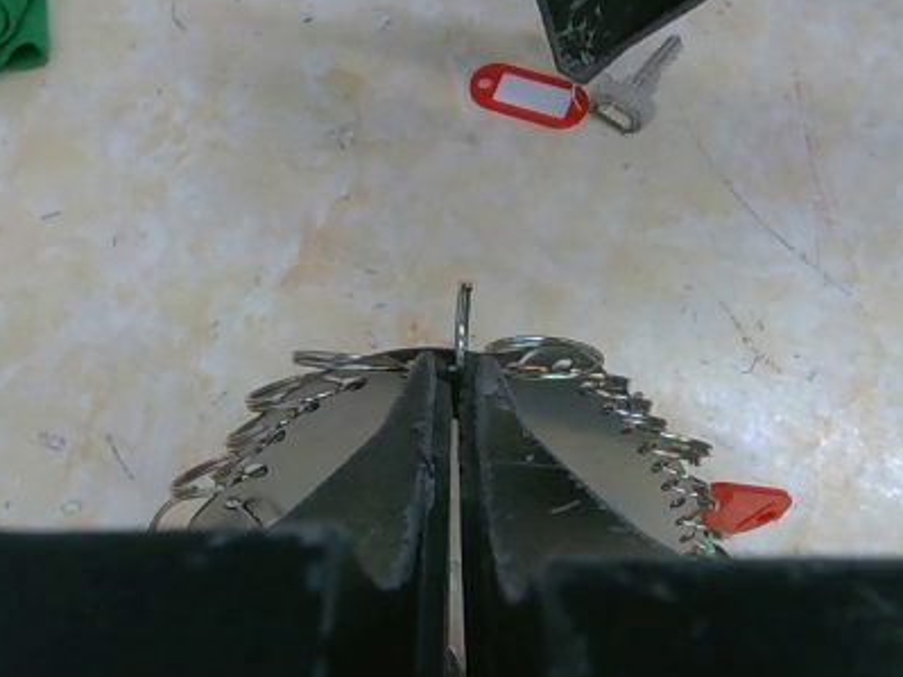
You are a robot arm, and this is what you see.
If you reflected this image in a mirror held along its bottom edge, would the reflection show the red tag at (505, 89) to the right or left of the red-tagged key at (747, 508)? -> left
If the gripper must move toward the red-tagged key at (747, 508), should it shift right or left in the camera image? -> right
